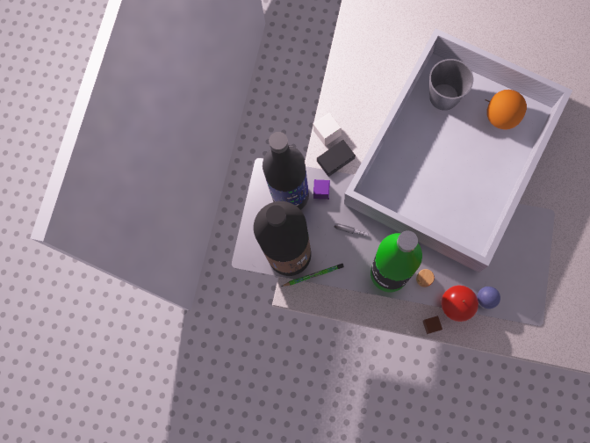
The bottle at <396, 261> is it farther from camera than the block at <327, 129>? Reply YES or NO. NO.
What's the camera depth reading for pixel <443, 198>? 124cm.
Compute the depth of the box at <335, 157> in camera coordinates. 126cm.
